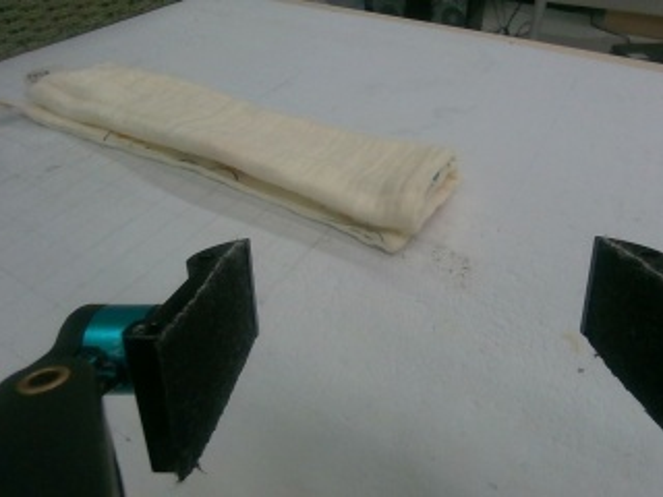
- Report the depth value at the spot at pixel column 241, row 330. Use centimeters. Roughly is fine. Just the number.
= 10
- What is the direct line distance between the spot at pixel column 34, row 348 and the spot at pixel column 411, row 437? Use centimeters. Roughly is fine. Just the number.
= 16
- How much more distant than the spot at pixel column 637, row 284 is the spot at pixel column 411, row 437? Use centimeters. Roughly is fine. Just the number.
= 8
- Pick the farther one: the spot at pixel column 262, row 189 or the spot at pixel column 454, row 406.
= spot at pixel column 262, row 189
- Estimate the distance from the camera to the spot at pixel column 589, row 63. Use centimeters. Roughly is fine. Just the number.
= 37
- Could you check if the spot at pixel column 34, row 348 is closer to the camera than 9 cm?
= No.
